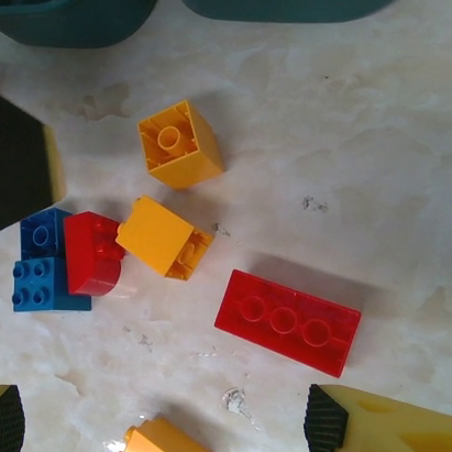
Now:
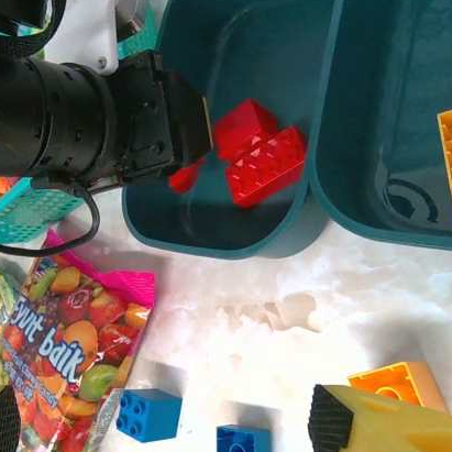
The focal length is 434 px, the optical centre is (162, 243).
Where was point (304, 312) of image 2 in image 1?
[118, 101]
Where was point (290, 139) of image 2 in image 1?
out of view
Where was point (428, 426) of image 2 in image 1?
on the gripper
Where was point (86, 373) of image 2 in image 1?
out of view
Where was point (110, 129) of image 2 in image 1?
out of view
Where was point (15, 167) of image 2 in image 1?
moved
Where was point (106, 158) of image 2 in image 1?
out of view
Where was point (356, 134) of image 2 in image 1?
out of view
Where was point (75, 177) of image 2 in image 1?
out of view
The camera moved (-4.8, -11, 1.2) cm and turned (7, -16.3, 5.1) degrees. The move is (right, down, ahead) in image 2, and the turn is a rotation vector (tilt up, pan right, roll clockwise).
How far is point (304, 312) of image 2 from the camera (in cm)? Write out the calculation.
Same point in image 1: (118, 101)
Lens distortion: small
Corrected for the turn = (118, 101) rotated by (-7, 16.3, -5.1) degrees = (232, 156)
Shift in y = 156 - 312 = -156 px
Pixels from centre = 156 - 243 = -87 px
Depth = (focal length * move down - pixels from centre * move ahead) / shift = (434 * (-11) - (-87) * 1.2) / (-156) = (-4774 - (-104.4)) / (-156) = -4669.6 / (-156) = 29.9 cm
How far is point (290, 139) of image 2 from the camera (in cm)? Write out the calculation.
Same point in image 1: out of view, so can't triangulate
Depth by eye ≈ 30.5 cm
